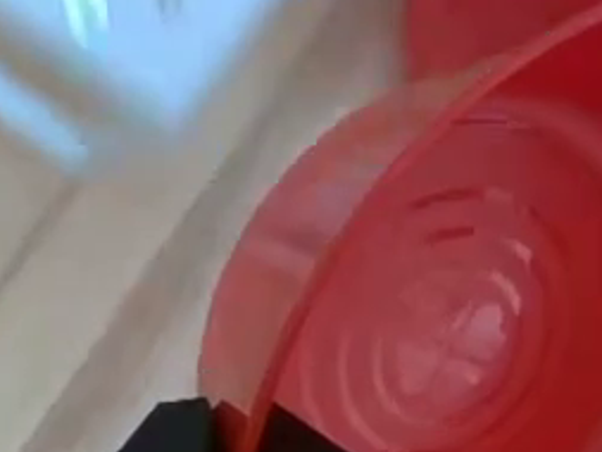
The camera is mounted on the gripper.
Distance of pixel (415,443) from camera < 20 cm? yes
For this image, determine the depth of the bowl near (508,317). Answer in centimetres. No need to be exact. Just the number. 15
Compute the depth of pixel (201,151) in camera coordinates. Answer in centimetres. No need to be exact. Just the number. 32
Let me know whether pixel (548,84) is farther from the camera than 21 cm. no
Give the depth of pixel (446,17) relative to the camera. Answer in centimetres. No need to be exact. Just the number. 36
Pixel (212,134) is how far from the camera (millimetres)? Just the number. 322
